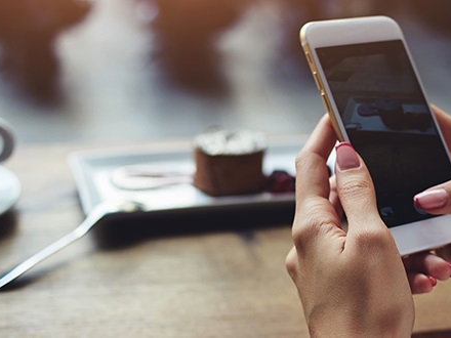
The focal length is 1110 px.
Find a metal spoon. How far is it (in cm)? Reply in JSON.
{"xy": [67, 239], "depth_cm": 74.2}
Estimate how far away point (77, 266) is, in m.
0.728
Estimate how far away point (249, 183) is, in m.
0.812
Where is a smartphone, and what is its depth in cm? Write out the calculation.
Pixel: (384, 123)
Edges: (339, 20), (440, 246)
Apparent size = √((440 - 339)² + (246 - 20)²) = 248 px
True size ≈ 15.8 cm
Depth = focal length × true size / apparent size = 1110 × 15.8 / 248 = 70.7 cm
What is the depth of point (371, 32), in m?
0.731
